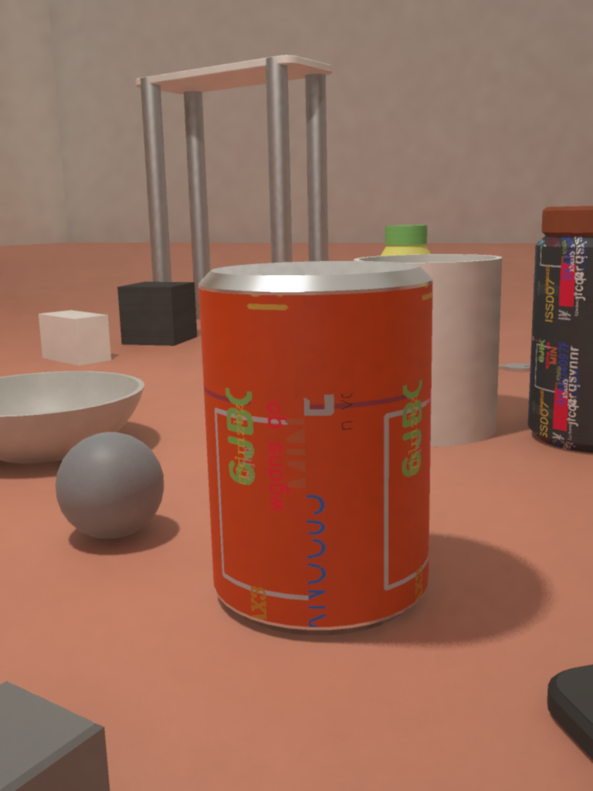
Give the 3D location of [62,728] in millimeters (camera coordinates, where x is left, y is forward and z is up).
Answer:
(46, 155, -65)

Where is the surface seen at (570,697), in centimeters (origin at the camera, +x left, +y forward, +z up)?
(-6.8, 19.8, -7.5)

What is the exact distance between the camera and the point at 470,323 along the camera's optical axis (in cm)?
42.8

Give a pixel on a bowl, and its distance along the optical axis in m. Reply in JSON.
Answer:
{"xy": [63, 426], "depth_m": 0.398}

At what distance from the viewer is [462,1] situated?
2.899 meters

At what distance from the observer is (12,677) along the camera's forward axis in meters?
0.227

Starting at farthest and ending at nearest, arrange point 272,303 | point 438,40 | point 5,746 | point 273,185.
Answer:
point 438,40
point 273,185
point 272,303
point 5,746

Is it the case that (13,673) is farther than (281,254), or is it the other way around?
(281,254)

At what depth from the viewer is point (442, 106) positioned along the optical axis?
9.909 ft

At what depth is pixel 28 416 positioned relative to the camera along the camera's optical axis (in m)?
0.388

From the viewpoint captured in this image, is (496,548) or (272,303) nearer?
(272,303)

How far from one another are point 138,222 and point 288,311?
4.049m

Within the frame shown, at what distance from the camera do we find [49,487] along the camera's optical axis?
1.269ft

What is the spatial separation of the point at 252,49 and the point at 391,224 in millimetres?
1023

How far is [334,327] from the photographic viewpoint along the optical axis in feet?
0.724

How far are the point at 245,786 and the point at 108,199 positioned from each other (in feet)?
14.027

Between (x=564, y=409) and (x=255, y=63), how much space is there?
1.783 ft

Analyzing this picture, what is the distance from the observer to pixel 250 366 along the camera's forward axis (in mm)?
229

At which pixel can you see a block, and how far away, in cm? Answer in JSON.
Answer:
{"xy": [75, 337], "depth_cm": 70.1}
